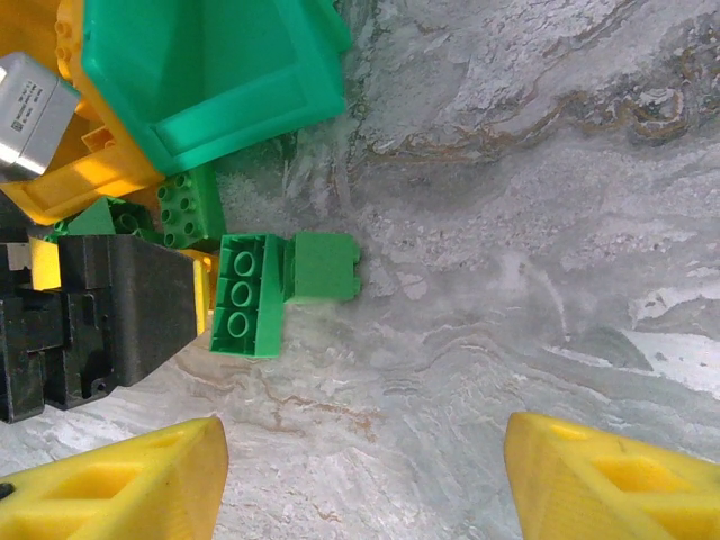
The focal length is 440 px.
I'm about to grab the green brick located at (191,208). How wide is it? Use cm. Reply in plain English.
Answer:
The physical width of the green brick located at (191,208) comes out to 3.6 cm.
